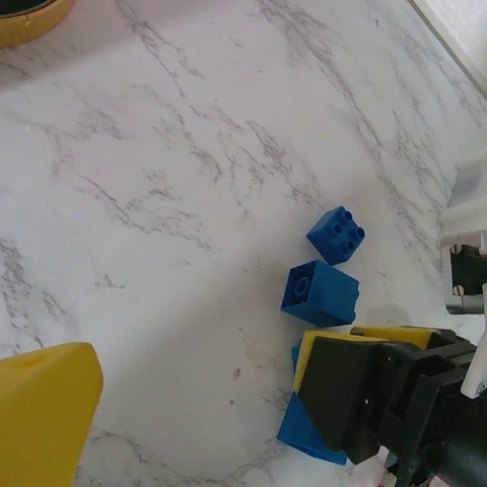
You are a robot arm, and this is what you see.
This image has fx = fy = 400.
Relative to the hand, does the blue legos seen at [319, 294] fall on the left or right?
right
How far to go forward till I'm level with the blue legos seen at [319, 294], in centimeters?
13.5
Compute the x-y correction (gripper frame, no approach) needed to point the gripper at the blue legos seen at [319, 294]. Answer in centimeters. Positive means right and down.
1.2, 8.1
